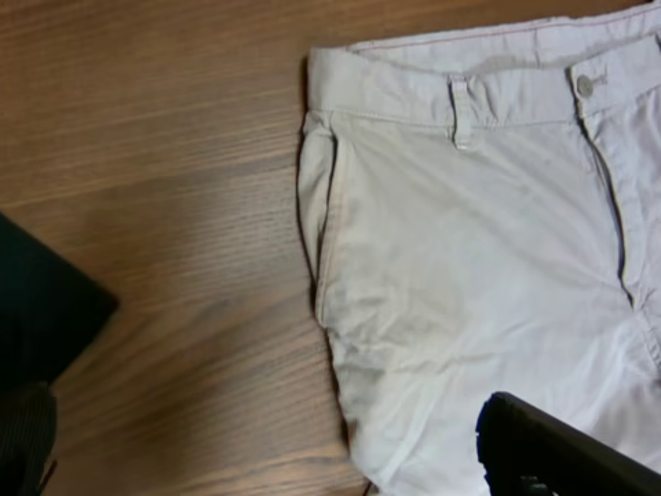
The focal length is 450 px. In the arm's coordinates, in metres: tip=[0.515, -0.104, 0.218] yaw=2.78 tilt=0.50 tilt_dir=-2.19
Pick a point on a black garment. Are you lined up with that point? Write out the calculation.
Black garment: pixel (13, 310)
Going straight down, the gripper lands at: (224, 303)
Gap right in the picture ~ -0.140 m
Gap up in the picture ~ -0.005 m
Picture right, in the arm's axes = (cos(yaw), sin(yaw)) = (cos(2.78), sin(2.78)) = (-0.935, 0.354)
Picture up, in the arm's axes = (-sin(yaw), cos(yaw)) = (-0.354, -0.935)
Move = gap right * picture right + gap up * picture up = -0.140 * (-0.935, 0.354) + (-0.005) * (-0.354, -0.935) = (0.133, -0.045) m
Goal = tip + move = (0.515, -0.104) + (0.133, -0.045) = (0.648, -0.149) m
Distance to move = sqrt(0.133**2 + (-0.045)**2) = 0.140 m
Lined up (within 0.02 m)? 0.140 >= 0.02, so no
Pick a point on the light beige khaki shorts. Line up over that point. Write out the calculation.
Light beige khaki shorts: pixel (506, 166)
Going straight down, the gripper lands at: (224, 303)
Gap right in the picture ~ 0.216 m
Gap up in the picture ~ 0.107 m
Picture right, in the arm's axes = (cos(yaw), sin(yaw)) = (cos(2.78), sin(2.78)) = (-0.935, 0.354)
Picture up, in the arm's axes = (-sin(yaw), cos(yaw)) = (-0.354, -0.935)
Move = gap right * picture right + gap up * picture up = 0.216 * (-0.935, 0.354) + 0.107 * (-0.354, -0.935) = (-0.240, -0.024) m
Goal = tip + move = (0.515, -0.104) + (-0.240, -0.024) = (0.275, -0.128) m
Distance to move = sqrt((-0.240)**2 + (-0.024)**2) = 0.241 m
Already lined up (within 0.02 m)? 0.241 >= 0.02, so no
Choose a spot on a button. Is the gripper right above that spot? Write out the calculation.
Button: pixel (585, 83)
Going straight down, the gripper lands at: (224, 303)
Gap right in the picture ~ 0.284 m
Gap up in the picture ~ 0.176 m
Picture right, in the arm's axes = (cos(yaw), sin(yaw)) = (cos(2.78), sin(2.78)) = (-0.935, 0.354)
Picture up, in the arm's axes = (-sin(yaw), cos(yaw)) = (-0.354, -0.935)
Move = gap right * picture right + gap up * picture up = 0.284 * (-0.935, 0.354) + 0.176 * (-0.354, -0.935) = (-0.328, -0.064) m
Goal = tip + move = (0.515, -0.104) + (-0.328, -0.064) = (0.187, -0.168) m
Distance to move = sqrt((-0.328)**2 + (-0.064)**2) = 0.334 m
Lined up (within 0.02 m)? 0.334 >= 0.02, so no
